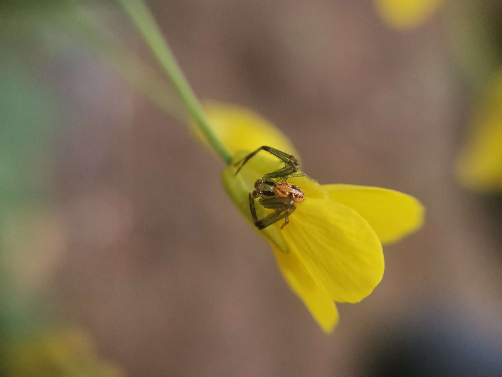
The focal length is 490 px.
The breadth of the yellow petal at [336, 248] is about 8mm.
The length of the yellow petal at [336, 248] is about 12mm.
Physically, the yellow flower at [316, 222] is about 27mm in length.
